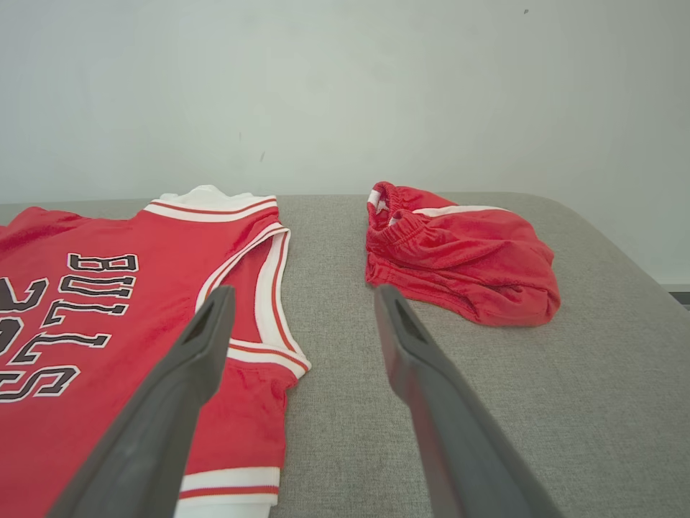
[request] Report the depth value at the spot at pixel [596, 467].
A) 0.115 m
B) 0.209 m
[reply] B) 0.209 m
[request] Report the depth value at the spot at pixel [599, 57].
A) 0.111 m
B) 0.516 m
C) 0.239 m
D) 1.112 m
[reply] B) 0.516 m
[request] Report the depth value at the spot at pixel [405, 273].
A) 0.291 m
B) 0.564 m
[reply] A) 0.291 m
[request] Report the depth value at the spot at pixel [203, 492].
A) 0.072 m
B) 0.176 m
C) 0.113 m
[reply] B) 0.176 m
[request] Report the depth value at the spot at pixel [415, 55].
A) 0.052 m
B) 0.236 m
C) 0.111 m
D) 0.501 m
[reply] D) 0.501 m
